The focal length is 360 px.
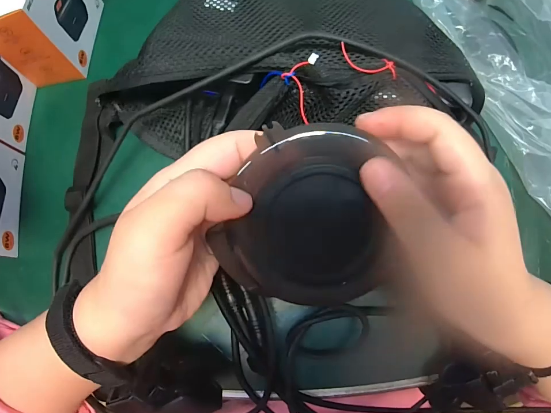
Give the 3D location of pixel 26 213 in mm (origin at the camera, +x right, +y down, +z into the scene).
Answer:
(-222, 13, 260)

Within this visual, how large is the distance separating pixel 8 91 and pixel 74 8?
0.316ft

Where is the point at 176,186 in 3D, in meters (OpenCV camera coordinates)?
(-0.038, -0.007, 0.132)

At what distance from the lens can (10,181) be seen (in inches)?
9.72

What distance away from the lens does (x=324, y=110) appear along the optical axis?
0.684 ft

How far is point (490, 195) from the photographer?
0.130 meters

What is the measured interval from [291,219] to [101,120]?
195 mm

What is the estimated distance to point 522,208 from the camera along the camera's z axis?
25.0 cm

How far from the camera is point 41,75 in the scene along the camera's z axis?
257mm

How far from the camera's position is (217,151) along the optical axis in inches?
6.23

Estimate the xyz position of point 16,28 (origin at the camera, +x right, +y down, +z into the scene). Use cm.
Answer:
(-19.9, -12.9, 19.1)

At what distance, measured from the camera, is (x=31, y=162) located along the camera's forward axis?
269 millimetres

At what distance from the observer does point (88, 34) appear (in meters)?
0.278

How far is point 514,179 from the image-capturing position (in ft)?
0.833
